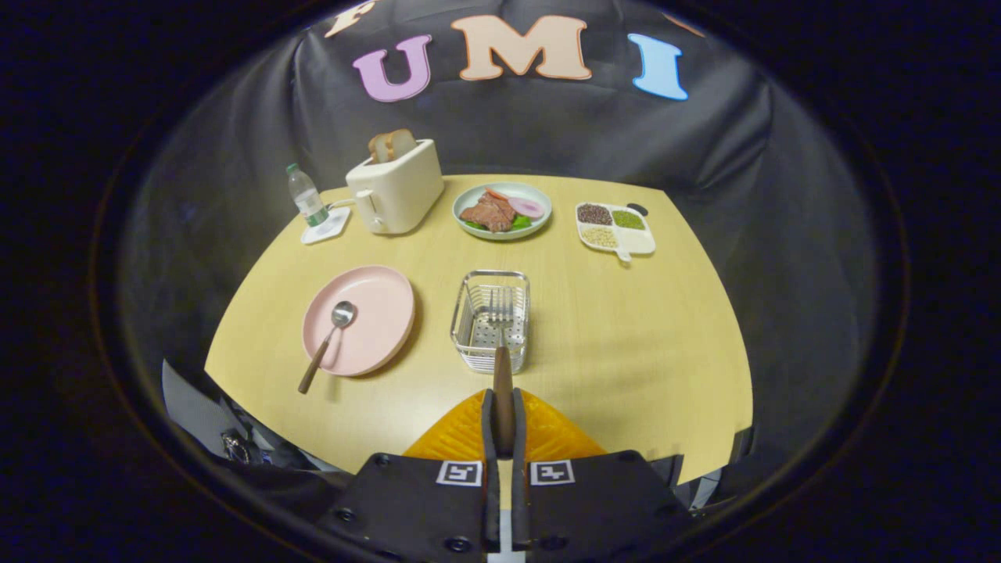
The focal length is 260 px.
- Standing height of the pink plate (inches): 1
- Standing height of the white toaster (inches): 7
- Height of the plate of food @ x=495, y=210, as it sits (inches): 2
